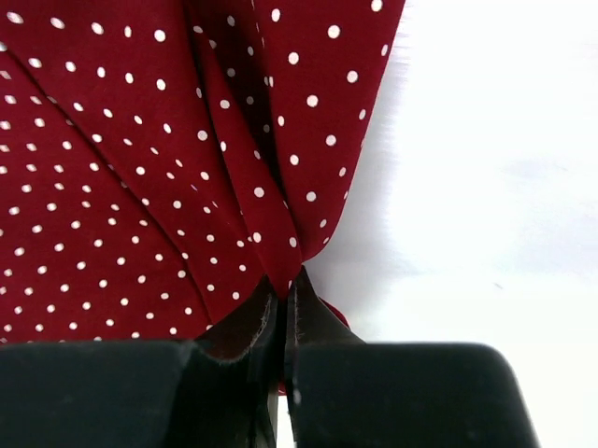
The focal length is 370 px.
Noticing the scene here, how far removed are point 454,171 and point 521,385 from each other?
0.405ft

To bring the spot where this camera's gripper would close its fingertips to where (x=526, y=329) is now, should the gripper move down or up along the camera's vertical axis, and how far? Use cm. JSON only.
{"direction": "down", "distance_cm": 3.0}

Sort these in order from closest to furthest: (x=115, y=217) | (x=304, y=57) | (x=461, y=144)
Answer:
(x=304, y=57) < (x=461, y=144) < (x=115, y=217)

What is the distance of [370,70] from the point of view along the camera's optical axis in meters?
0.122

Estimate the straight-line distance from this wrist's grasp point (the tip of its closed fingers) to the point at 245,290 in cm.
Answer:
2.7

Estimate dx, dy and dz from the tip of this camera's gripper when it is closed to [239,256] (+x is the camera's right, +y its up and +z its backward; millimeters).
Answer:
(-21, 6, -12)

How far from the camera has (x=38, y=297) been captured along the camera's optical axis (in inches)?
7.03

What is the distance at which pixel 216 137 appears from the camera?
141 mm

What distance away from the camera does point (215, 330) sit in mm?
83

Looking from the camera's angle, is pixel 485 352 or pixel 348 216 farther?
pixel 348 216

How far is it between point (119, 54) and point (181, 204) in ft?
0.201

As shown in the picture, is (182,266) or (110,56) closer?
(110,56)

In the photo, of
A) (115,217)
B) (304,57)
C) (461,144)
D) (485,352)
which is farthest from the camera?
(115,217)

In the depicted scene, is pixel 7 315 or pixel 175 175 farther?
pixel 7 315

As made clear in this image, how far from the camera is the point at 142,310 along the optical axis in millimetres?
175

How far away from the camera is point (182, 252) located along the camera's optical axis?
165 mm

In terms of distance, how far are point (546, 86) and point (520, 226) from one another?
0.056m

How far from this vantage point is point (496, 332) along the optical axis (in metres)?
0.177

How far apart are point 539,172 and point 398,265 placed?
6.8cm

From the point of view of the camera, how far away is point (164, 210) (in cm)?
15.9

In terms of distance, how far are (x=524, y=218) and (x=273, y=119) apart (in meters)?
0.112

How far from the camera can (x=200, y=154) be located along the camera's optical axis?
5.60 inches

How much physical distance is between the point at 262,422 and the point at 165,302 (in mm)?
123

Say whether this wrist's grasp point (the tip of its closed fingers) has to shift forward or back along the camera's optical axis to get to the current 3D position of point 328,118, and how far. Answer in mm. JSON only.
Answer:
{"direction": "back", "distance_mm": 23}

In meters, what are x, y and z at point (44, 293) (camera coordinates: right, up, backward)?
(-0.125, -0.033, -0.178)

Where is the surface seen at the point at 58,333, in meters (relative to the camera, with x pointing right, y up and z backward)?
(-0.120, -0.053, -0.181)

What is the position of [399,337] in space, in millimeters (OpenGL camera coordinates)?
(49, -55, -184)
